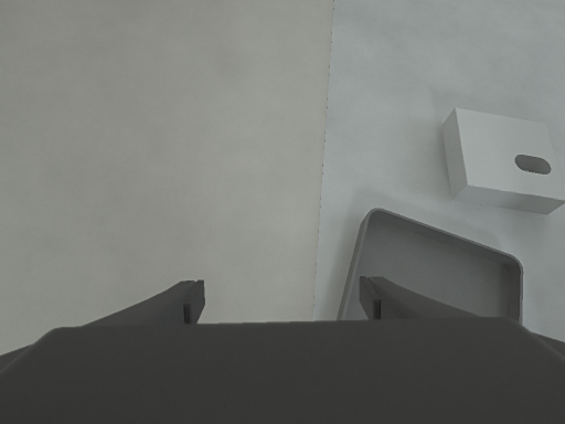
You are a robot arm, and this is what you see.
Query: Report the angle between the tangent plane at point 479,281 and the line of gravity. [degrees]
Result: 90
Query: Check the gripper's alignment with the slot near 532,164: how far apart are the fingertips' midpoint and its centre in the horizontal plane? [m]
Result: 0.24
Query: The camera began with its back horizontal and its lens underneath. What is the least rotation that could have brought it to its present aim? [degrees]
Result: 30
